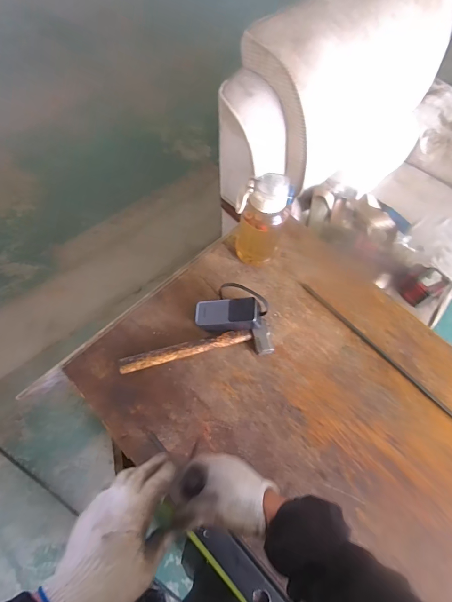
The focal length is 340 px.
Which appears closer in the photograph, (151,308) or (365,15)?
(151,308)

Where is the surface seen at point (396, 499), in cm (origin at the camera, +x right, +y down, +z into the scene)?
(31.6, 36.9, 62.9)

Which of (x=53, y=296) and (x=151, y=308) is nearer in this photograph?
(x=151, y=308)

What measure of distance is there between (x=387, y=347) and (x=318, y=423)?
0.237 metres

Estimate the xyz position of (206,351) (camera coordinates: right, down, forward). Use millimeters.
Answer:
(-41, 107, 713)

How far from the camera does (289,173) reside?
107.9 cm

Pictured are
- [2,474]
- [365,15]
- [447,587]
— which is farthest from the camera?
[2,474]

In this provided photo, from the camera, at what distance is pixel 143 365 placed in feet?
2.242

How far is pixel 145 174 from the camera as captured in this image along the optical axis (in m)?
2.265

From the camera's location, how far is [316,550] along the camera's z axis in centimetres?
37.5

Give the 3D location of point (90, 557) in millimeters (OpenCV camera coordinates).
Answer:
(-145, 273, 360)

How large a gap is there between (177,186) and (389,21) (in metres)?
1.188

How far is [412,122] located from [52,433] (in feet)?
6.414

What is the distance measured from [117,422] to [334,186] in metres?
1.021

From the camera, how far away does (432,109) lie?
1.443 metres

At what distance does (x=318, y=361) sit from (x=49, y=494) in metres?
1.195

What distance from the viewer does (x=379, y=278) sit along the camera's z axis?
1.085 meters

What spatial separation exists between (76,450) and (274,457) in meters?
0.987

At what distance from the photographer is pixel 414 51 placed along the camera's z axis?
1.249m

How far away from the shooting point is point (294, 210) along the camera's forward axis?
1.095 m

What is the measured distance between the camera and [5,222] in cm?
171.5

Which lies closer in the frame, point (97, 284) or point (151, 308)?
point (151, 308)

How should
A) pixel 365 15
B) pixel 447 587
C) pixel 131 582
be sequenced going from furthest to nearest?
pixel 365 15
pixel 447 587
pixel 131 582
